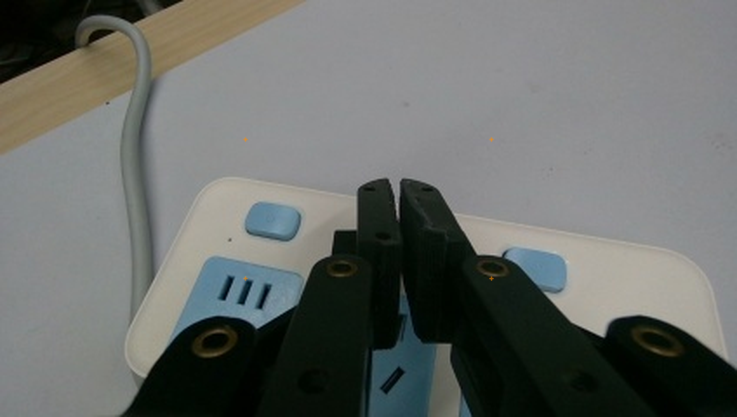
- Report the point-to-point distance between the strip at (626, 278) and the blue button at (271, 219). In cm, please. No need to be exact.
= 11
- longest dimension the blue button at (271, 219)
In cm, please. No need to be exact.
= 2
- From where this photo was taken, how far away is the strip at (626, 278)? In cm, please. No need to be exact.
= 11
